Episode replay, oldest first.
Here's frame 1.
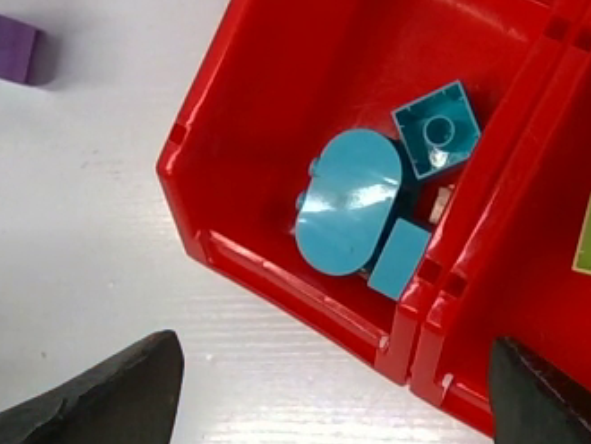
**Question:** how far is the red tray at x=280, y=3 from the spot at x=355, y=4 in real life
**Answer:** around 5.5 cm

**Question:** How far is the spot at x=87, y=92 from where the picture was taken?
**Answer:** around 39.2 cm

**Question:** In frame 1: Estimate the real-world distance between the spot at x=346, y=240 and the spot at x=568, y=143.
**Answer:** around 9.7 cm

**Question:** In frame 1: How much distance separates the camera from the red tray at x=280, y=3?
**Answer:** around 27.6 cm

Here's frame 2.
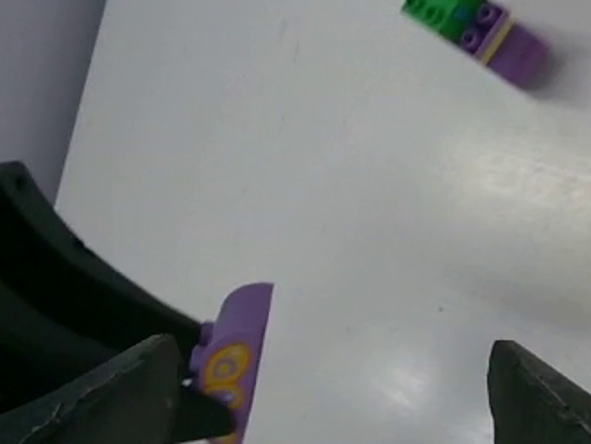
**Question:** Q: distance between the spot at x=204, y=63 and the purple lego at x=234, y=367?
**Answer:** around 45.5 cm

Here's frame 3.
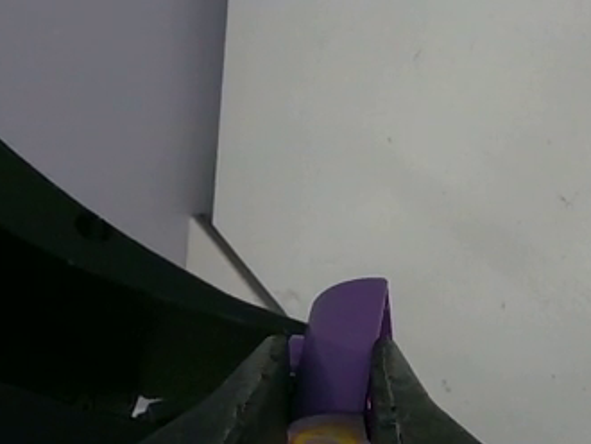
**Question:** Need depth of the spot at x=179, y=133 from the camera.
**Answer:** around 77.6 cm

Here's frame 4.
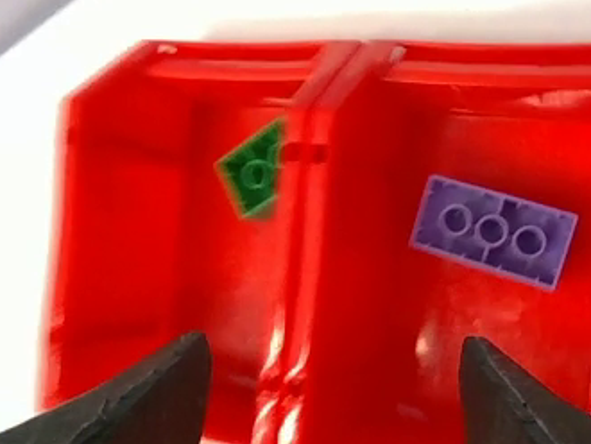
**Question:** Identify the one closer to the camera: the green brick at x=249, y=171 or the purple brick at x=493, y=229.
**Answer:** the purple brick

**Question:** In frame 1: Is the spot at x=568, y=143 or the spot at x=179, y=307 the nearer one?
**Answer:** the spot at x=568, y=143

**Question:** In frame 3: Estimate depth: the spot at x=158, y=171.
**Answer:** around 78.7 cm

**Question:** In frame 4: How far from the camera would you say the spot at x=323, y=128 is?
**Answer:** around 26.0 cm

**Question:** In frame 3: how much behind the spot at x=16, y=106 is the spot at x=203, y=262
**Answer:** around 11.7 cm

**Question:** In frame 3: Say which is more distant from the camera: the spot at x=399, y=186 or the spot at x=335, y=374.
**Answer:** the spot at x=399, y=186

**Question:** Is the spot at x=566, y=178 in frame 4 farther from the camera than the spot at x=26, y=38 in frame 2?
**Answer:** no

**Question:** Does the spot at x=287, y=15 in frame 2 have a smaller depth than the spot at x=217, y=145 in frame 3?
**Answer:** yes

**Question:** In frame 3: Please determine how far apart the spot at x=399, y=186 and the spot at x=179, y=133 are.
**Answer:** around 36.9 cm

